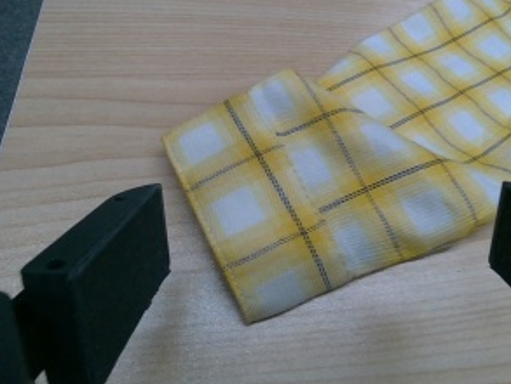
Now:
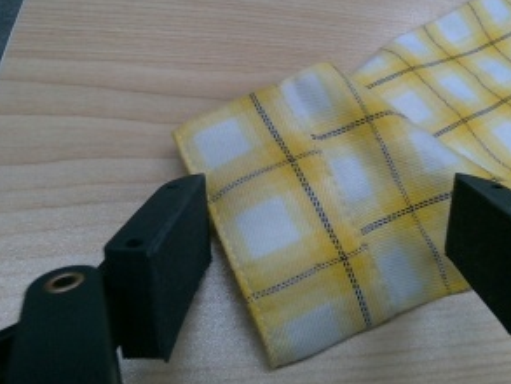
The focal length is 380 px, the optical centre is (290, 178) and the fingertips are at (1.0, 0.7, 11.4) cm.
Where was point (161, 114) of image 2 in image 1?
[155, 119]
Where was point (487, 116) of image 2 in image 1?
[444, 106]
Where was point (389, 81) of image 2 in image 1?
[353, 80]
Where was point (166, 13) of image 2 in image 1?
[157, 31]
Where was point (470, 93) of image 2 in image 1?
[429, 87]
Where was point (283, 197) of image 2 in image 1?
[251, 186]
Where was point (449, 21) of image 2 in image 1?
[413, 22]
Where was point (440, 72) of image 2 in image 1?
[402, 69]
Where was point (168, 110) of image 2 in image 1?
[161, 116]
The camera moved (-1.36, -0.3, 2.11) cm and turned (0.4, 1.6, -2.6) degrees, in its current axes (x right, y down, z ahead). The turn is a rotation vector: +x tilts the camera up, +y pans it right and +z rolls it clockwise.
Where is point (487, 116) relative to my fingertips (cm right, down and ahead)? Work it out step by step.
Match in image 1: (444, 106)
Lens distortion: small
Without the rotation = (444, 106) rotated by (-0.4, -1.6, 2.6) degrees = (435, 116)
Disparity in x = 435 - 487 = -52 px
Pixels from centre = 435 - 290 = 145 px
Depth = (focal length * move right - pixels from centre * move ahead) / disparity = (380 * (-1.36) - 145 * 2.11) / (-52) = (-516.8 - 305.95) / (-52) = -822.75 / (-52) = 15.8 cm
Right of the camera = (x - centre x) * depth / focal length = (487 - 290) * 15.8 / 380 = 8.2 cm
Down from the camera = (y - centre y) * depth / focal length = (116 - 178) * 15.8 / 380 = -2.6 cm
From the fingertips = (right, down, depth) - fingertips = (8.2, -2.6, 15.8) - (1.0, 0.7, 11.4) = (7.2, -3.3, 4.4) cm
If I closed now, would that point be between the fingertips? no
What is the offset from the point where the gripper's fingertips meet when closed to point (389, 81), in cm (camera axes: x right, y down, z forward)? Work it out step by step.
Match in image 1: (353, 80)
Lens distortion: small
Without the rotation = (353, 80) rotated by (-0.4, -1.6, 2.6) degrees = (346, 86)
Disparity in x = 346 - 389 = -43 px
Pixels from centre = 346 - 290 = 56 px
Depth = (focal length * move right - pixels from centre * move ahead) / disparity = (380 * (-1.36) - 56 * 2.11) / (-43) = (-516.8 - 118.16) / (-43) = -634.96 / (-43) = 14.8 cm
Right of the camera = (x - centre x) * depth / focal length = (389 - 290) * 14.8 / 380 = 3.9 cm
Down from the camera = (y - centre y) * depth / focal length = (81 - 178) * 14.8 / 380 = -3.8 cm
From the fingertips = (right, down, depth) - fingertips = (3.9, -3.8, 14.8) - (1.0, 0.7, 11.4) = (2.9, -4.5, 3.4) cm
If I closed now, would that point be between the fingertips? no
